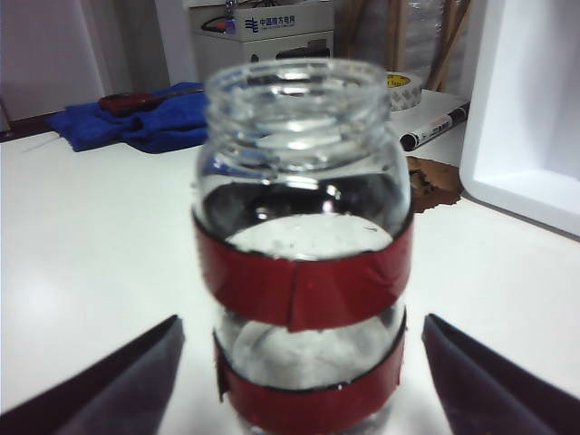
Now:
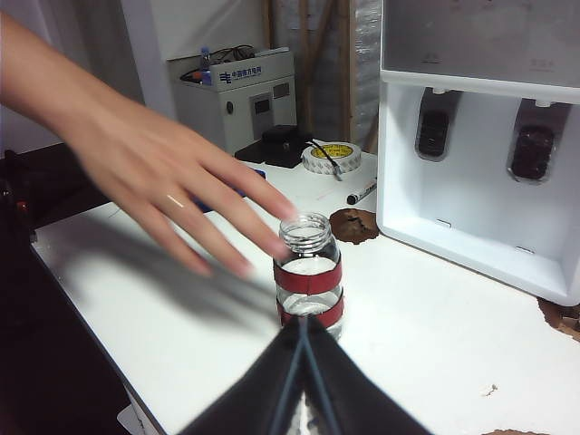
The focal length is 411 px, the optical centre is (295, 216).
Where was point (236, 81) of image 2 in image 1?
[264, 30]
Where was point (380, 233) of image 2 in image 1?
[463, 195]
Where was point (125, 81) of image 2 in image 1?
[153, 40]
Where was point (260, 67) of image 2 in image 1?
[294, 16]
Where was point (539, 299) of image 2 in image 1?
out of view
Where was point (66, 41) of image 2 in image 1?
out of view
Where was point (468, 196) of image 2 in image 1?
out of view
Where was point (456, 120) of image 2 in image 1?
out of view
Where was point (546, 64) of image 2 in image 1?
out of view
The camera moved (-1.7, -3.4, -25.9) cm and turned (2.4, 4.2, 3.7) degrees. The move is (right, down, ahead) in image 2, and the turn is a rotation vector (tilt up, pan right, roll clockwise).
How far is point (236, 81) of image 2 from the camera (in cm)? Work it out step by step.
Same point in image 1: (264, 30)
Lens distortion: small
With the camera's turn undone = (264, 30) rotated by (-2.4, -4.2, -3.7) degrees = (223, 52)
Parallax in y = 52 - 81 = -29 px
Pixels from centre = 52 - 216 = -164 px
Depth = (focal length * move down - pixels from centre * move ahead) / parallax = (411 * (-3.4) - (-164) * (-25.9)) / (-29) = (-1397.4 - 4247.6) / (-29) = -5645 / (-29) = 194.7 cm
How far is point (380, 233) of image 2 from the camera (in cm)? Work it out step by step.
Same point in image 1: (463, 195)
Lens distortion: small
With the camera's turn undone = (463, 195) rotated by (-2.4, -4.2, -3.7) degrees = (427, 203)
Parallax in x = 427 - 380 = 47 px
Pixels from centre = 427 - 295 = 132 px
Depth = (focal length * move right - pixels from centre * move ahead) / parallax = (411 * (-1.7) - 132 * (-25.9)) / 47 = (-698.7 - (-3418.8)) / 47 = 2720.1 / 47 = 57.9 cm
